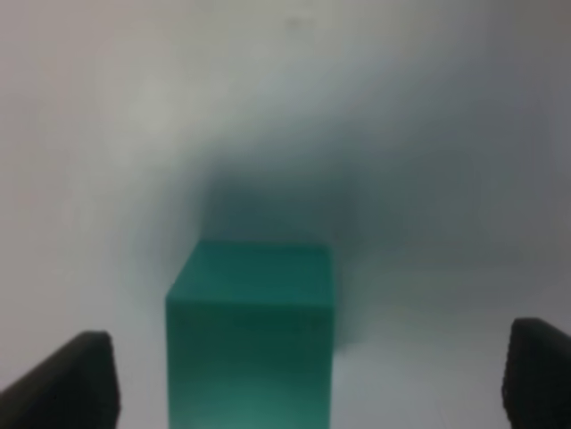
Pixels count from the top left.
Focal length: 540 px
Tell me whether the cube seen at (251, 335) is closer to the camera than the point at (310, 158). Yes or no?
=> Yes.
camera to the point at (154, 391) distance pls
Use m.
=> About 0.18 m.
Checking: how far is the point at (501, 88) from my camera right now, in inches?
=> About 6 in.
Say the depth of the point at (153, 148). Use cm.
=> About 16 cm.
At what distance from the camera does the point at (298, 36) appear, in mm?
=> About 148 mm.
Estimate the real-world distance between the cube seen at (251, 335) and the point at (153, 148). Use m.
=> About 0.06 m.
